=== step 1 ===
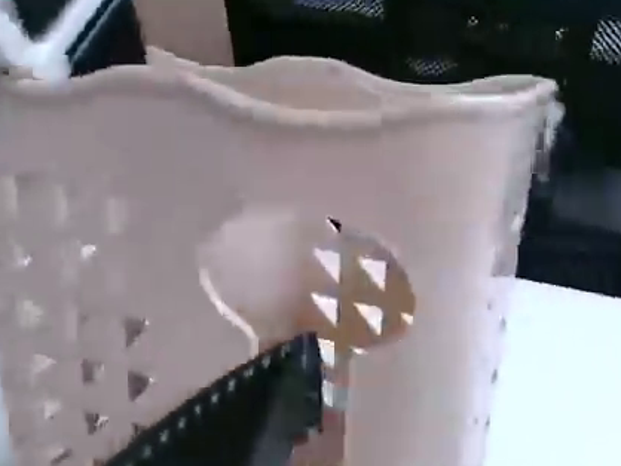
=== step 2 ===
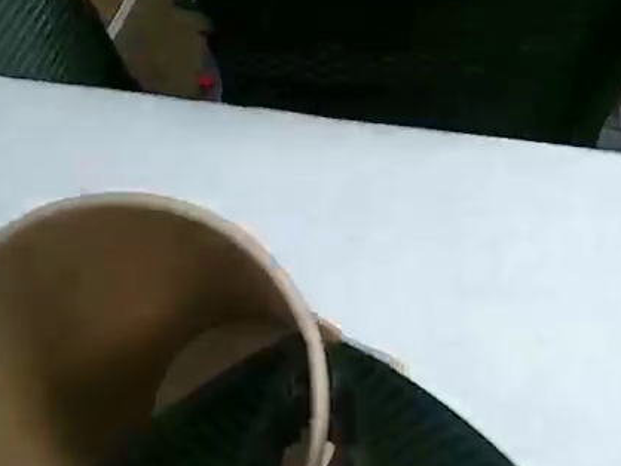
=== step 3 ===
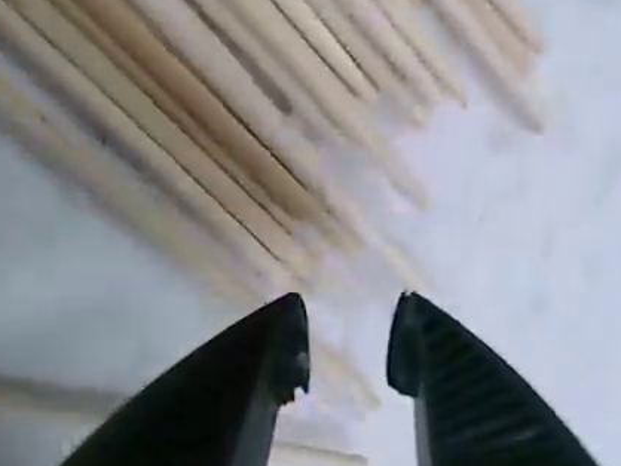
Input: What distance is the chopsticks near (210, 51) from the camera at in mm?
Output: 152 mm
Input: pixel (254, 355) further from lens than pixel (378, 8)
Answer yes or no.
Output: no
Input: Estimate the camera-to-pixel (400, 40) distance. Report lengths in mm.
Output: 162 mm
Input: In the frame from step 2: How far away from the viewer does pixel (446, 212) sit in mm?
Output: 408 mm
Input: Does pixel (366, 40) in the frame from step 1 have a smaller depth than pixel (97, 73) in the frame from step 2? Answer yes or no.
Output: yes
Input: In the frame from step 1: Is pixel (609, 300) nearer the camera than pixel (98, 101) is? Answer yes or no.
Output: no
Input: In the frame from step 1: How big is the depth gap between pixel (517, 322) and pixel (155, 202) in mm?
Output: 199 mm
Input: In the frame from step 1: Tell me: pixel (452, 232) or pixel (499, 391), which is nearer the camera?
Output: pixel (452, 232)
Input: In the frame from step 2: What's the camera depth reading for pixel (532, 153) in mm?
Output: 427 mm
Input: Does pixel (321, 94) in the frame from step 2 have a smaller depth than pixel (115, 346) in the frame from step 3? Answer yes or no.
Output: no
